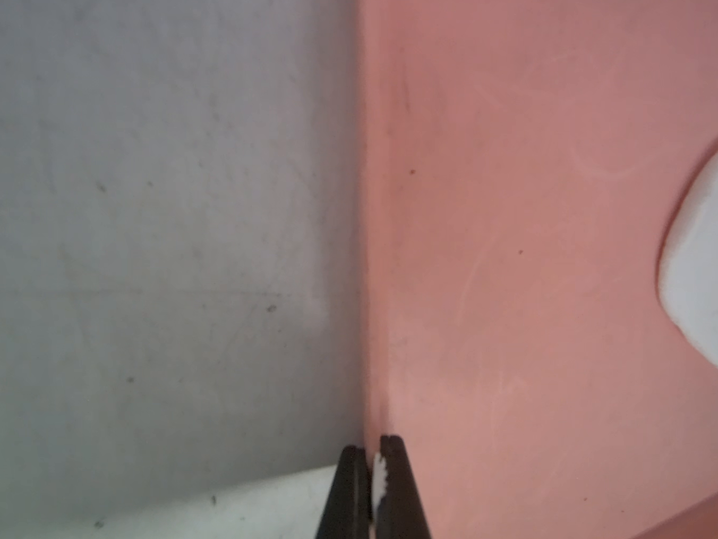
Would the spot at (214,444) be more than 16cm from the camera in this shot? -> no
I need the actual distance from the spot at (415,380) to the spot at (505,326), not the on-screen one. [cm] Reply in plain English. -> The spot at (505,326) lies at a distance from the spot at (415,380) of about 3.0cm.
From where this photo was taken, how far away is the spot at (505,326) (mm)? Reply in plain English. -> Along the camera's viewing axis, the spot at (505,326) is 105mm out.
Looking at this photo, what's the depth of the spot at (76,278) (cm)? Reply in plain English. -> Looking through the camera, the spot at (76,278) is about 6.3cm away.
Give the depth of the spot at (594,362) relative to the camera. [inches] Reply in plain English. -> The distance from the camera to the spot at (594,362) is 4.9in.
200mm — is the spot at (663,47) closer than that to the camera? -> yes
